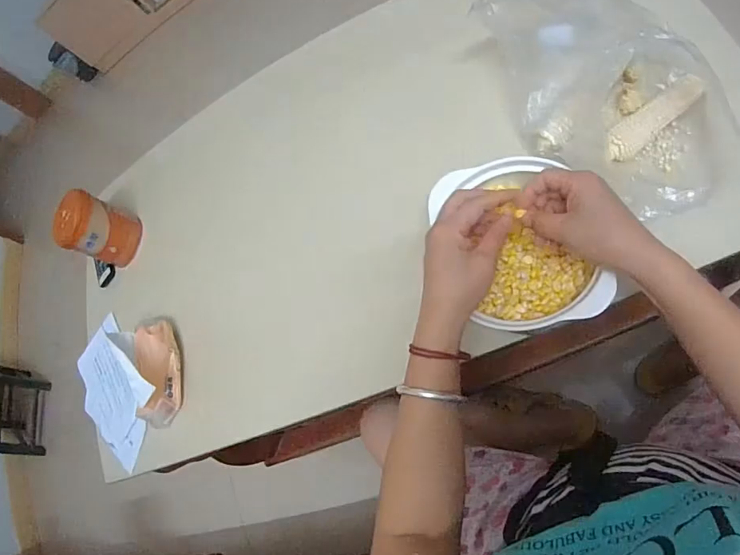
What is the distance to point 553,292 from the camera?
445 mm

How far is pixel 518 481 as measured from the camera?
0.542 metres

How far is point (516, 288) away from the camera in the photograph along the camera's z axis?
0.458 meters

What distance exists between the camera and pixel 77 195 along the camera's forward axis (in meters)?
0.755

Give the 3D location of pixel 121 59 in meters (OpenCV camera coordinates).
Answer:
(-1.280, -1.058, 2.023)

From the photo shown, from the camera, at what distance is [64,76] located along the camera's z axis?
2.131m

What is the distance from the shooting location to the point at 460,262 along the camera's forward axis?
1.316ft

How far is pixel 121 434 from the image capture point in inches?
30.20

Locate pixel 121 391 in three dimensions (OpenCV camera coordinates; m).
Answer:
(-0.456, 0.190, 0.781)

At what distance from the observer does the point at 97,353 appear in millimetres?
819

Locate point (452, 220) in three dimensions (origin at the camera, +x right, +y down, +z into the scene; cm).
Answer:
(6.9, -4.9, 41.0)

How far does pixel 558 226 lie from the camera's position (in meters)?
0.372
